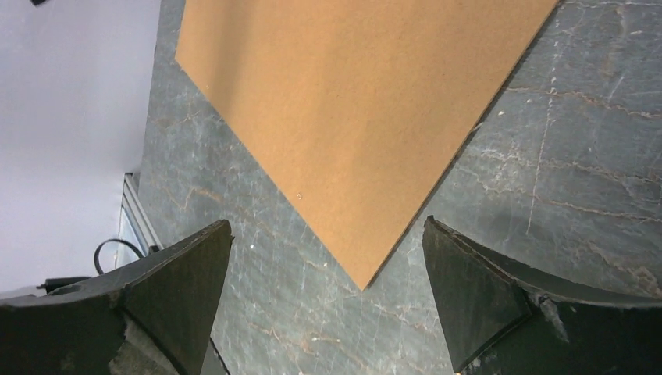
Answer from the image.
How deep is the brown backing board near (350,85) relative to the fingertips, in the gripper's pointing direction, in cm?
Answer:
11.5 centimeters
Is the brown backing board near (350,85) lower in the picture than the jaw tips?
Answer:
no
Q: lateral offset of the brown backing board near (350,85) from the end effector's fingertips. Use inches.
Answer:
right by 0.6 inches
